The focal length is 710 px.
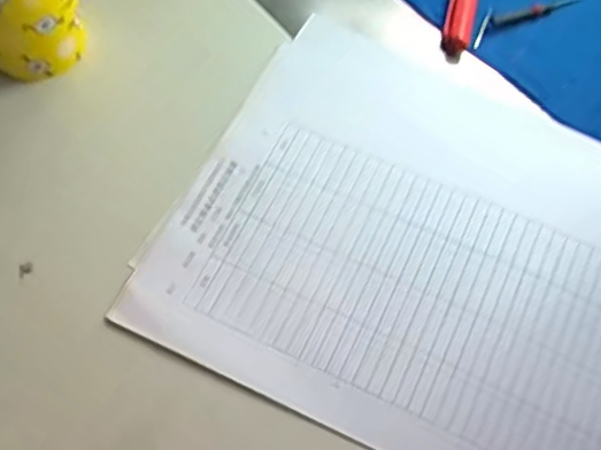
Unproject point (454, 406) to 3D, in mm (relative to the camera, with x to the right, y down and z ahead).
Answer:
(80, 95, 369)

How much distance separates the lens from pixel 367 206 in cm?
41.6

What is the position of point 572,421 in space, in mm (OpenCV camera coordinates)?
(145, 104, 374)

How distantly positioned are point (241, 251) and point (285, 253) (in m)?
0.025

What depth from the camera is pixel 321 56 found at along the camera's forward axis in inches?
18.19

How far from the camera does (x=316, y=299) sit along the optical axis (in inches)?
15.50

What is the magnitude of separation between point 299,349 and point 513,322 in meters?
0.119

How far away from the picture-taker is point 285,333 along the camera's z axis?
0.384 m

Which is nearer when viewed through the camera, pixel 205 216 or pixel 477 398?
pixel 477 398

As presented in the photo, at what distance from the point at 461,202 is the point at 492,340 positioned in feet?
0.270

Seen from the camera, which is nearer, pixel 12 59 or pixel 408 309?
pixel 408 309

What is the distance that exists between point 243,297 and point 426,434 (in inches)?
4.76

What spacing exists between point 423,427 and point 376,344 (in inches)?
1.91

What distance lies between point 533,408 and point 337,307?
0.117 meters

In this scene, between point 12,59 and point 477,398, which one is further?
point 12,59

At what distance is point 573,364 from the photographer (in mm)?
386

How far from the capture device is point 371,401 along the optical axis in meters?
0.368

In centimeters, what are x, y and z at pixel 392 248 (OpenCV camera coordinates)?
(5.3, 1.3, 40.4)

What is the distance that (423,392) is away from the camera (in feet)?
1.215

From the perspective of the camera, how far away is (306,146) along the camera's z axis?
43.3cm

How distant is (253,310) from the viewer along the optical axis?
0.389 metres
